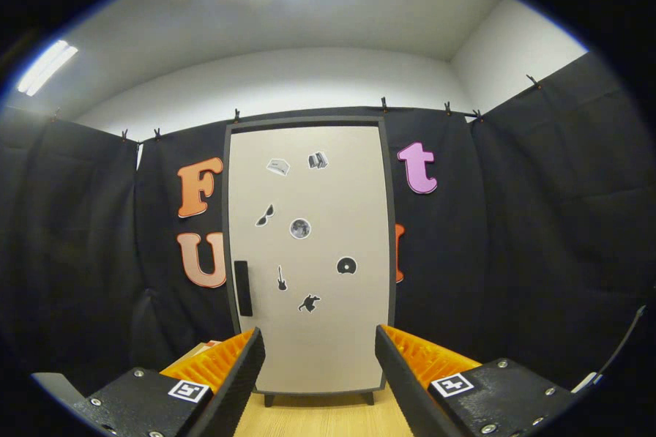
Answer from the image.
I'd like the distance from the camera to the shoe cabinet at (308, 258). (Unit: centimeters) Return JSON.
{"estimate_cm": 47.4}

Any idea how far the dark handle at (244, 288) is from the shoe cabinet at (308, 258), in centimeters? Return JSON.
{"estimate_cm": 15.2}

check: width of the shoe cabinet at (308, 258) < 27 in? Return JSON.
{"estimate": true}

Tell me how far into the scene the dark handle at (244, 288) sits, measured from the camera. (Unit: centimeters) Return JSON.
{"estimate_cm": 46.9}

